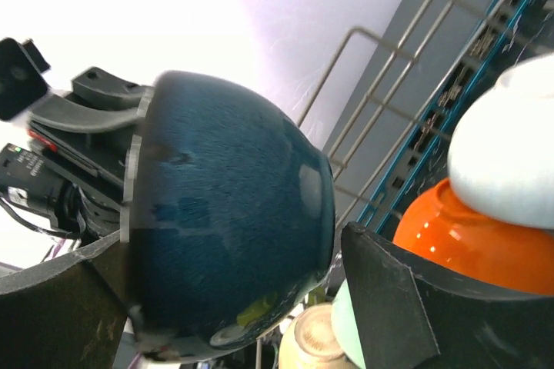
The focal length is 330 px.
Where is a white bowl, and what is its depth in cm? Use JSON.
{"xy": [518, 145], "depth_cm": 18.3}
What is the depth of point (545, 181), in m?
0.174
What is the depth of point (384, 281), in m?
0.098
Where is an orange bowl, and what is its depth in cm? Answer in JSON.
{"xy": [505, 254], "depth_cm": 20.3}
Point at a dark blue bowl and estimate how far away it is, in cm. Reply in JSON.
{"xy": [228, 224], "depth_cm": 9.9}
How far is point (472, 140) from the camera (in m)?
0.209
